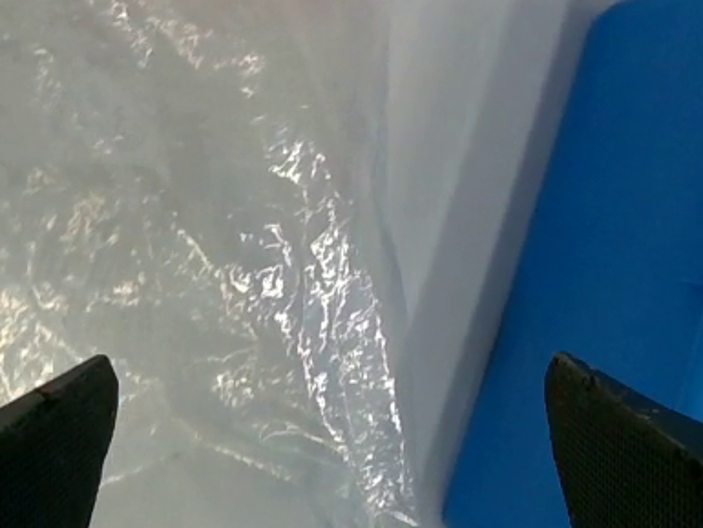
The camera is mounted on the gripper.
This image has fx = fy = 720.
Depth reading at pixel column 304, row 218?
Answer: 12 inches
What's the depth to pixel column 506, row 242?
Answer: 15 inches
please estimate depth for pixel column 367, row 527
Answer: 14 inches
